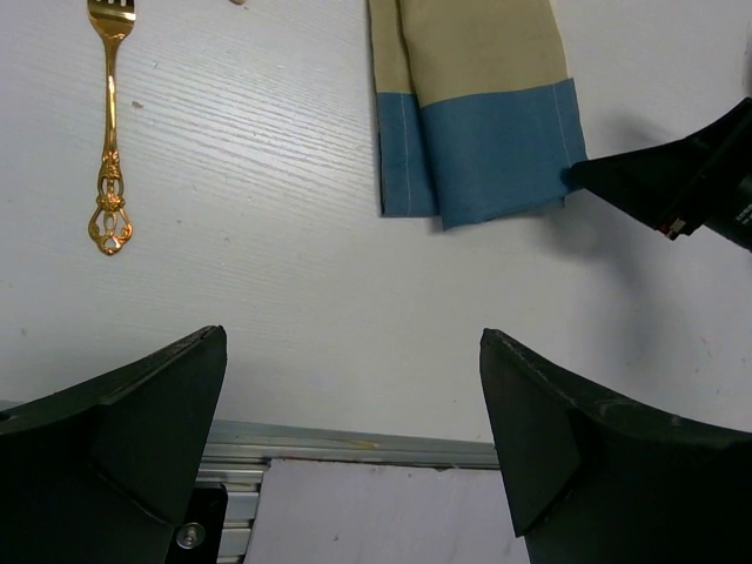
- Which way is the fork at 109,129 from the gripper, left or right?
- Left.
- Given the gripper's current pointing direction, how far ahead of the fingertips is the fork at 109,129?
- 18.5 cm.
